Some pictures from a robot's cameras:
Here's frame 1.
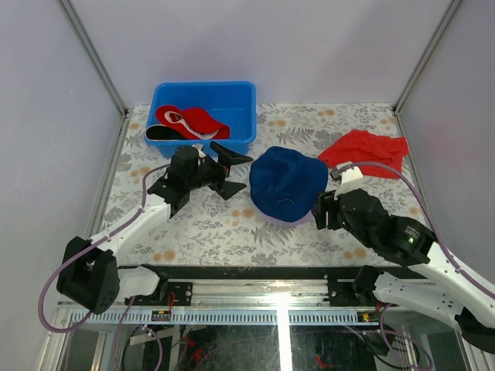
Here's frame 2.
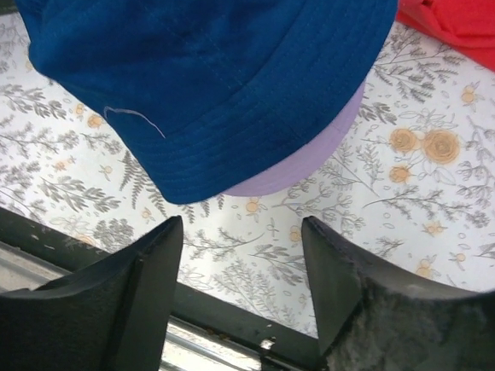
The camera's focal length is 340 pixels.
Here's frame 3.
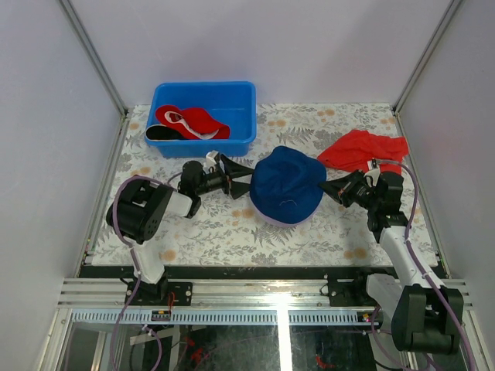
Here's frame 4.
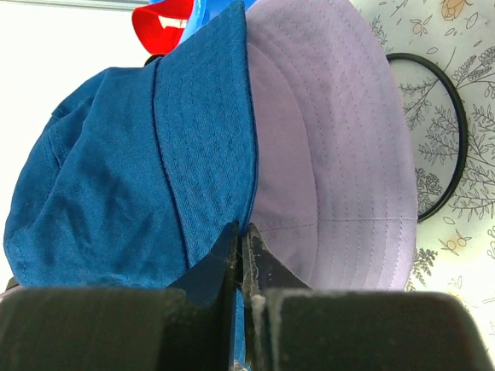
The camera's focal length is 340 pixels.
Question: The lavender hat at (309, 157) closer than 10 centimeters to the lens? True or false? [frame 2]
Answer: false

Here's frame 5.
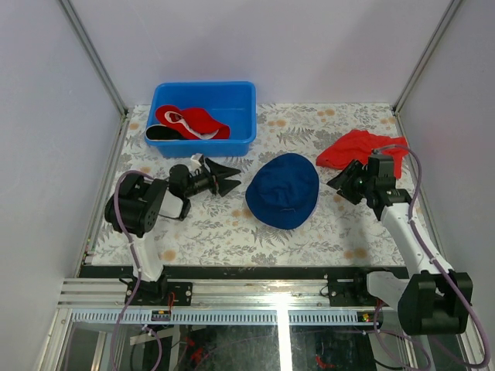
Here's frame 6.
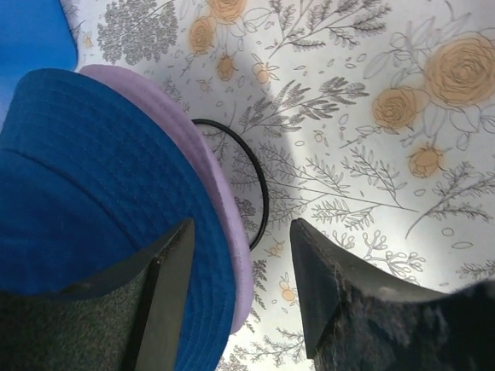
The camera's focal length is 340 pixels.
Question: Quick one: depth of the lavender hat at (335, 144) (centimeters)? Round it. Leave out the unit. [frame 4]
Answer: 17

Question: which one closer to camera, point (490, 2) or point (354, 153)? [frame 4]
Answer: point (354, 153)

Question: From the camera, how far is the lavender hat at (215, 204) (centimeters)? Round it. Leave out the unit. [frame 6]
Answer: 19

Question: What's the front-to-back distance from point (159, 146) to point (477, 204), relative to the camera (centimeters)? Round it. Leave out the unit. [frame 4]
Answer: 6

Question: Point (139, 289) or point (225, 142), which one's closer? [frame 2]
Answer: point (139, 289)

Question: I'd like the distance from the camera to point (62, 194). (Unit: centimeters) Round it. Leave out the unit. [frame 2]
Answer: 40

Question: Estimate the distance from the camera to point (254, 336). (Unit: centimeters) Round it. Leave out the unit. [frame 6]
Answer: 35

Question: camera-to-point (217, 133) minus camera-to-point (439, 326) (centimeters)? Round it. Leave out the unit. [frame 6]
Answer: 26

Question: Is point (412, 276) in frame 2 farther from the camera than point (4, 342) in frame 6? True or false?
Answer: true

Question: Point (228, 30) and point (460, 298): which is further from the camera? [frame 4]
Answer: point (460, 298)

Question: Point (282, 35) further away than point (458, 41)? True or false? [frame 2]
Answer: false

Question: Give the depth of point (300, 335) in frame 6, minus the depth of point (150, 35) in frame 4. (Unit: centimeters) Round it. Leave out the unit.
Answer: -32

